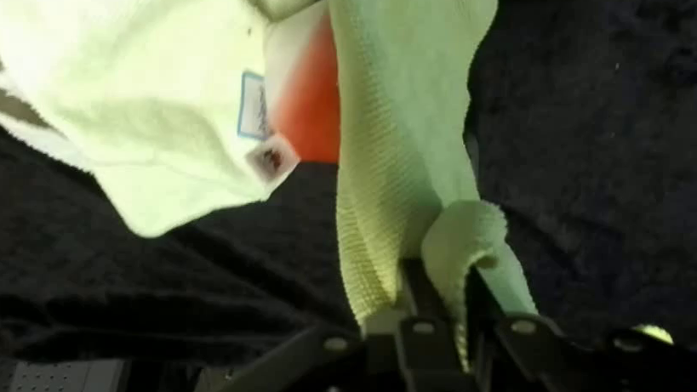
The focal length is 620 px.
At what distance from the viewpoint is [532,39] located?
363 millimetres

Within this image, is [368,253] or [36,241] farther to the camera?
[36,241]

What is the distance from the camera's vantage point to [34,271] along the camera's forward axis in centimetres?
49.4

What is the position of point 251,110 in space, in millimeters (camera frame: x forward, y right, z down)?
(308, -48, -42)

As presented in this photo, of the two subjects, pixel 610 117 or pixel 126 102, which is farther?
pixel 610 117

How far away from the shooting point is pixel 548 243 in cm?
48.6

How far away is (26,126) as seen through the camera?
0.320 metres

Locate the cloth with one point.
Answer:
(408,68)

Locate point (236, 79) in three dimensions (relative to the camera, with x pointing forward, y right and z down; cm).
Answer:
(29.7, -5.4, -5.5)

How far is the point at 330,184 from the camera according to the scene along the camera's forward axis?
435 mm

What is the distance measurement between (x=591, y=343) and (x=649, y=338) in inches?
19.67

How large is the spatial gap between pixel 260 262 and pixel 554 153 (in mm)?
232

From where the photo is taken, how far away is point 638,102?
395 mm

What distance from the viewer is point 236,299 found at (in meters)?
0.520

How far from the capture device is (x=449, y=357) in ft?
0.375

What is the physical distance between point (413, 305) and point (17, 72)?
0.741 feet

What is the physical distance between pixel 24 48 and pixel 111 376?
3.585ft

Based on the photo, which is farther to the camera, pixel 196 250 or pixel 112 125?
pixel 196 250
